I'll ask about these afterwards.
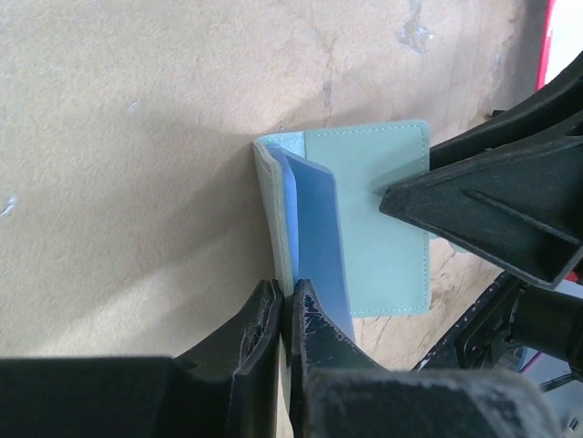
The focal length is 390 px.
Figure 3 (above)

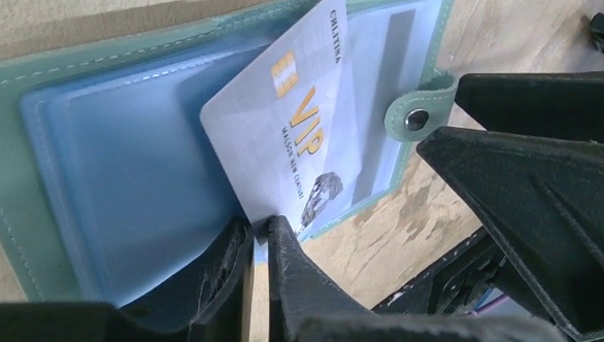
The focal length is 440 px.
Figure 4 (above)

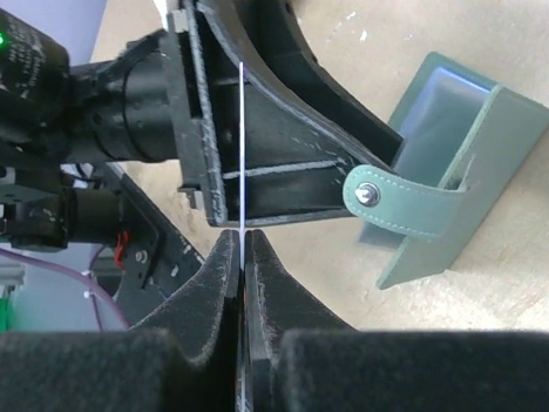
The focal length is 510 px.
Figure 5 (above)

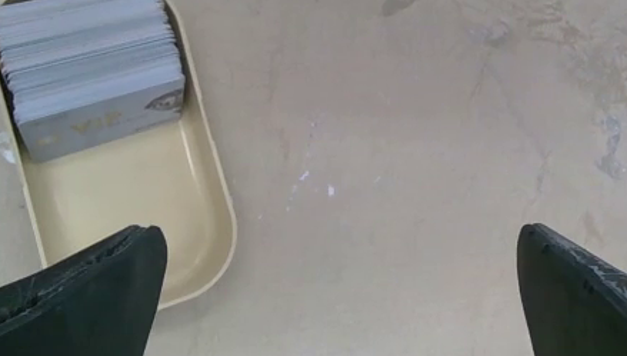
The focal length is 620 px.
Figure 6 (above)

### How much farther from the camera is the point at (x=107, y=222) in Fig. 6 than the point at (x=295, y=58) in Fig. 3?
0.184m.

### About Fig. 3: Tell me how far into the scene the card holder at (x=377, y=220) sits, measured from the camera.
0.185m.

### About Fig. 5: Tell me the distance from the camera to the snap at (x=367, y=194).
0.204m.

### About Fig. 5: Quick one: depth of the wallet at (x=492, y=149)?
0.232m.

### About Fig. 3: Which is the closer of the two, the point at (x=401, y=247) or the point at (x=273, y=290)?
The point at (x=273, y=290).

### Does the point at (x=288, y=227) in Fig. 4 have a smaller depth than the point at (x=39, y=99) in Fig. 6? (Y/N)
Y.

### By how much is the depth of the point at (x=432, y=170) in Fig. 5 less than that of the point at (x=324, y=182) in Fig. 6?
0.121m.

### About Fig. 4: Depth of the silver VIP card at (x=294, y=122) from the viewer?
0.128m.

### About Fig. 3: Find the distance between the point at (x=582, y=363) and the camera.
0.320m.

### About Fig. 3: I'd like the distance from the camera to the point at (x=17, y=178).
0.136m.

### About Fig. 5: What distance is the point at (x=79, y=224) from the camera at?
0.534m.

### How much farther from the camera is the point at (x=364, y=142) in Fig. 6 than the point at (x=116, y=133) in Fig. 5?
0.188m.

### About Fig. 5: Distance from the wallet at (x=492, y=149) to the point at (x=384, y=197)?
0.067m.

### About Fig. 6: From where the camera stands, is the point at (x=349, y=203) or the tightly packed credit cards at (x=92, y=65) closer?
The tightly packed credit cards at (x=92, y=65).

